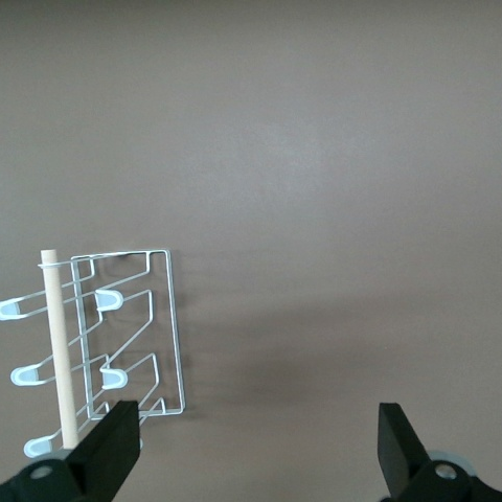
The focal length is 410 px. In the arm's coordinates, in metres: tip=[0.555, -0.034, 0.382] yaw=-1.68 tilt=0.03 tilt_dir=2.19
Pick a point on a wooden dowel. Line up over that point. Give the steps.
Wooden dowel: pixel (51, 272)
Spot straight below the gripper: (284, 273)
Error right in the picture ≈ -0.205 m
Error up in the picture ≈ 0.030 m
Picture right, in the arm's axes = (cos(yaw), sin(yaw)) = (cos(-1.68), sin(-1.68)) = (-0.109, -0.994)
Picture up, in the arm's axes = (-sin(yaw), cos(yaw)) = (0.994, -0.109)
Move = error right × picture right + error up × picture up = -0.205 × (-0.109, -0.994) + 0.030 × (0.994, -0.109) = (0.052, 0.200) m
Target = tip + move = (0.555, -0.034) + (0.052, 0.200) = (0.607, 0.166) m
Distance to move = √(0.052² + 0.200²) = 0.207 m
Lined up before moving (within 0.02 m)? 0.207 ≥ 0.02, so no
